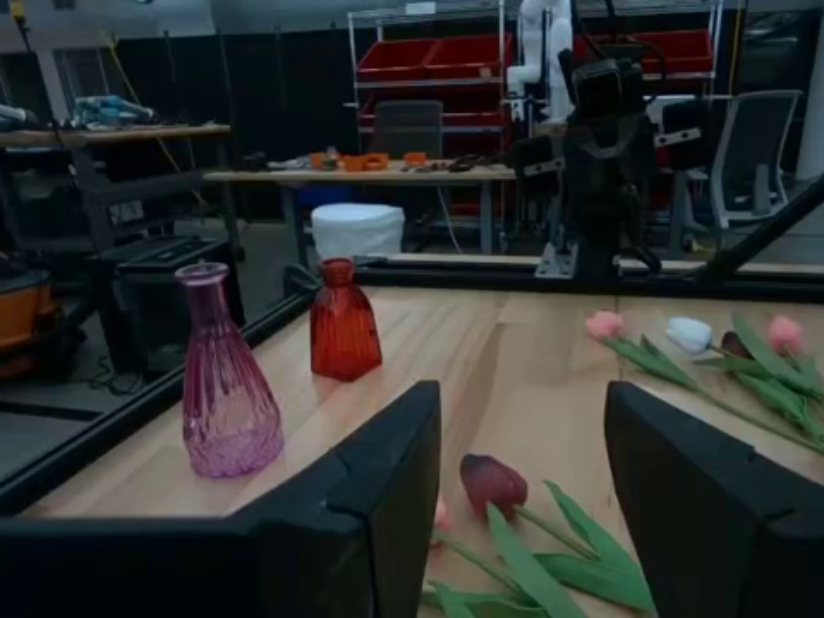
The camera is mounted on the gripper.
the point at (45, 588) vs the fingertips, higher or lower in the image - Lower.
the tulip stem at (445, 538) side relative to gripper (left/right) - Left.
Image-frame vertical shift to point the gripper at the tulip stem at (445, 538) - Down.
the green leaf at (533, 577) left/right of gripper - Right.
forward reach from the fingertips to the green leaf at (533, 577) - 0.142 m.
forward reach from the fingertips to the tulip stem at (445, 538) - 0.179 m.
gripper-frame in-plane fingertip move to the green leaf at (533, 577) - Right 0.018 m and down 0.187 m.
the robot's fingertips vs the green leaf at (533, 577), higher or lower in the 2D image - Higher.
